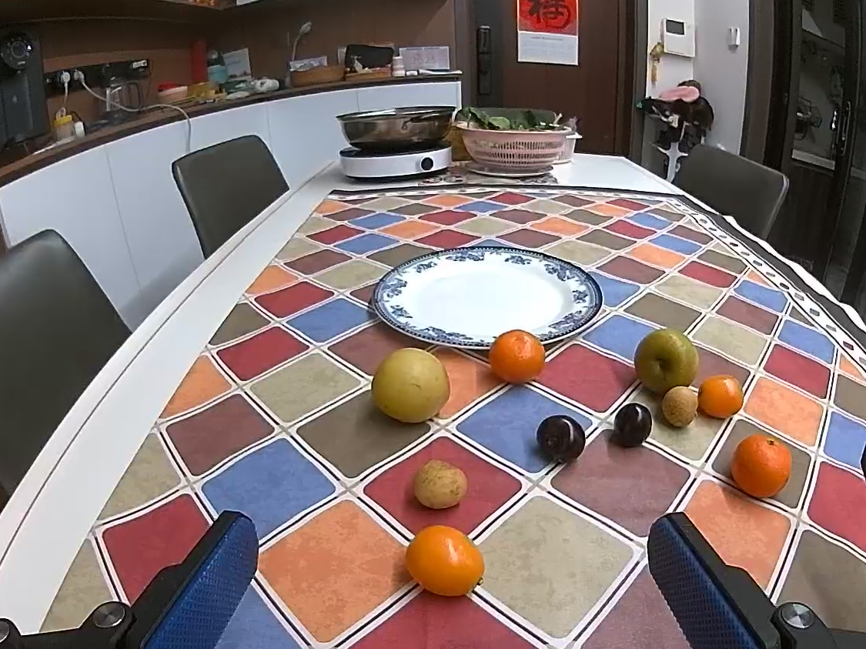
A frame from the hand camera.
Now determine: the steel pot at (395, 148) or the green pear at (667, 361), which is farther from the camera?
The steel pot, by depth.
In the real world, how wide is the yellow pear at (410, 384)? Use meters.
Roughly 0.048 meters.
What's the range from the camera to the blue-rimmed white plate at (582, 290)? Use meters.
It's roughly 0.448 meters from the lens.
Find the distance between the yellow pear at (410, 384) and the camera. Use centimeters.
It's 29.0 centimeters away.
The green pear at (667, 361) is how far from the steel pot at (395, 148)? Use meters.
Approximately 0.809 meters.
